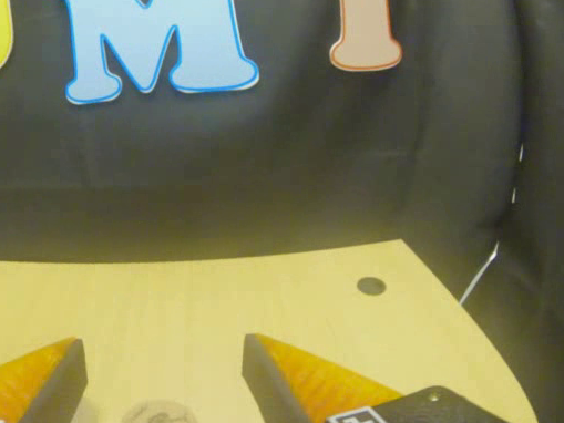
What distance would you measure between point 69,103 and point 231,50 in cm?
31.4

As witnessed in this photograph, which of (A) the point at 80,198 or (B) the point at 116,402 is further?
(A) the point at 80,198

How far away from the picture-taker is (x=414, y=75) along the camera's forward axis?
636 millimetres

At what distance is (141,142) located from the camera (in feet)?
1.93

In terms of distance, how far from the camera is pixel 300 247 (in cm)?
75.0

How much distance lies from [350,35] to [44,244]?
2.577ft

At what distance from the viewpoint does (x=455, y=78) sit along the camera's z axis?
2.093 feet

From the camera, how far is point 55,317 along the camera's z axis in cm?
48.5

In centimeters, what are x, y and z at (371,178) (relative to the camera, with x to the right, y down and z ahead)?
(18.8, -7.1, 71.9)

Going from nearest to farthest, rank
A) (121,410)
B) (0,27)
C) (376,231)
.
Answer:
(121,410), (0,27), (376,231)

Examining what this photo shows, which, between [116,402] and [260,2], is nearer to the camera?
[116,402]

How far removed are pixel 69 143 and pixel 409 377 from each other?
722mm

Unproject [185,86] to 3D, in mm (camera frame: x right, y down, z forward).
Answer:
(-155, -241, 555)

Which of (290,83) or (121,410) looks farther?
(290,83)

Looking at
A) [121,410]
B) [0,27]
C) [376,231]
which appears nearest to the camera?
[121,410]

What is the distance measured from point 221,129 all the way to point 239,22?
0.22 meters

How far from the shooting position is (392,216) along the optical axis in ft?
2.55

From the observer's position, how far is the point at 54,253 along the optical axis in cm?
65.3

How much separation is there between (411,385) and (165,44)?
0.70 meters

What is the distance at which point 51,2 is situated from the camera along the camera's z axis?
428 mm

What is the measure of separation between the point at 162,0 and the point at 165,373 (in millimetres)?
662

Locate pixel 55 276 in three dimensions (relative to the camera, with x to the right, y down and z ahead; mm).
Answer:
(-433, 157, 590)

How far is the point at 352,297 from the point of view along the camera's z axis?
60.3 centimetres
